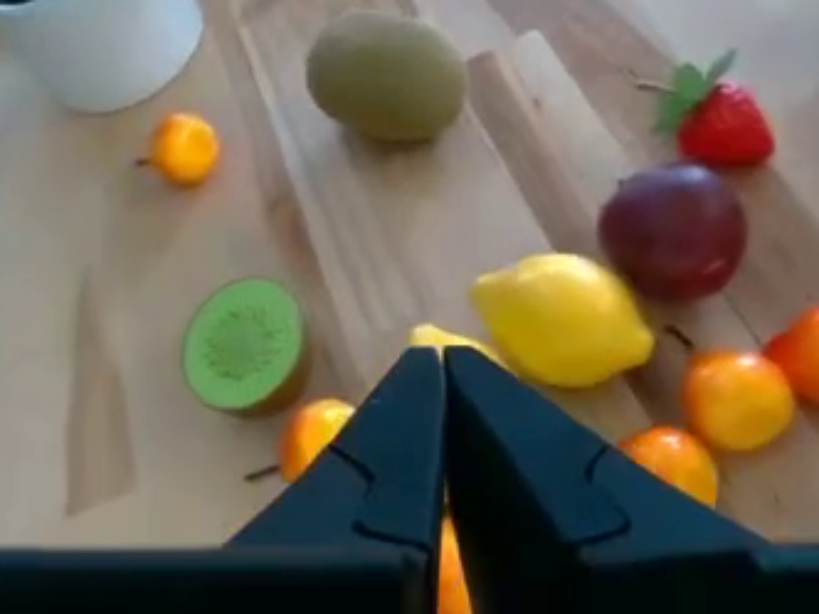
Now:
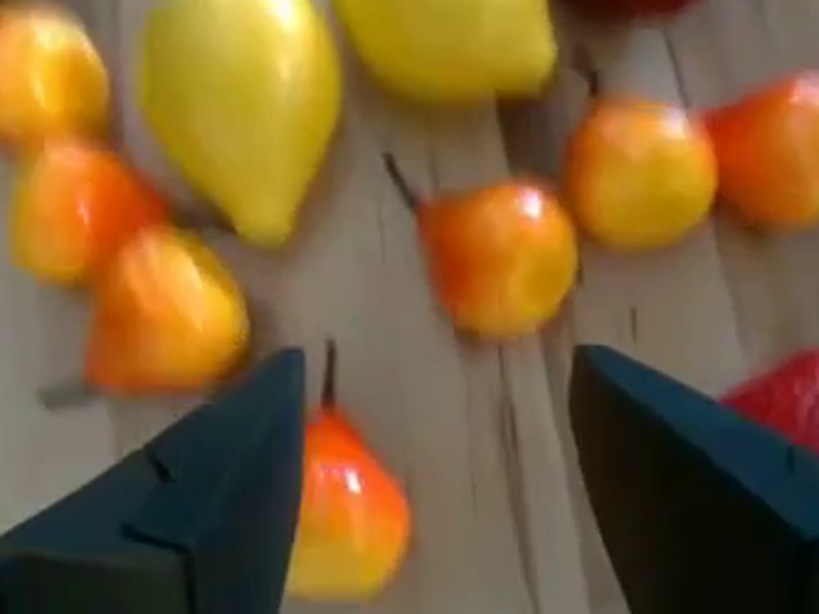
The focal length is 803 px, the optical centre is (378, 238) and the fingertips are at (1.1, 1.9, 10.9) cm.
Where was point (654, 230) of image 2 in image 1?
[761, 436]
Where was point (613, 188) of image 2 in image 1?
[721, 415]
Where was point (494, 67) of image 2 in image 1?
[614, 355]
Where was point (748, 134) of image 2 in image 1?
[800, 353]
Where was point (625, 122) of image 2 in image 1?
[713, 367]
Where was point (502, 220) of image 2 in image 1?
[654, 453]
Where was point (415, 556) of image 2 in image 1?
out of view
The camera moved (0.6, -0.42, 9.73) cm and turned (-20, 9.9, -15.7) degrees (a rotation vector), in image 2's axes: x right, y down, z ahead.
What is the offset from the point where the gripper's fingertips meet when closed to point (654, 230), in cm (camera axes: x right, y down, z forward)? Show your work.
Match in image 1: (761, 436)
Lens distortion: small
Corrected for the turn = (761, 436) rotated by (20, -9.9, 15.7) degrees = (568, 220)
Shift in x = 568 − 654 = -86 px
Pixels from centre = 568 − 378 = 190 px
Depth = (focal length × move right − pixels from centre × move ahead) / shift = (803 × 0.6 − 190 × 9.73) / (-86) = (481.8 − 1848.7) / (-86) = -1366.9 / (-86) = 15.9 cm
Right of the camera = (x − centre x) × depth / focal length = (654 − 378) × 15.9 / 803 = 5.5 cm
Down from the camera = (y − centre y) × depth / focal length = (230 − 238) × 15.9 / 803 = -0.2 cm
Offset = (right, down, depth) − fingertips = (5.5, -0.2, 15.9) − (1.1, 1.9, 10.9) = (4.4, -2.1, 5.0) cm
Between the fingers? no
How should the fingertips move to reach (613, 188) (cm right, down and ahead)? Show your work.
Match in image 1: (721, 415)
Lens distortion: small
Corrected for the turn = (721, 415) rotated by (20, -9.9, 15.7) degrees = (542, 194)
Shift in x = 542 − 613 = -71 px
Pixels from centre = 542 − 378 = 164 px
Depth = (focal length × move right − pixels from centre × move ahead) / shift = (803 × 0.6 − 164 × 9.73) / (-71) = (481.8 − 1595.72) / (-71) = -1113.92 / (-71) = 15.7 cm
Right of the camera = (x − centre x) × depth / focal length = (613 − 378) × 15.7 / 803 = 4.6 cm
Down from the camera = (y − centre y) × depth / focal length = (188 − 238) × 15.7 / 803 = -1.0 cm
Offset = (right, down, depth) − fingertips = (4.6, -1.0, 15.7) − (1.1, 1.9, 10.9) = (3.5, -2.9, 4.8) cm
Between the fingers? no
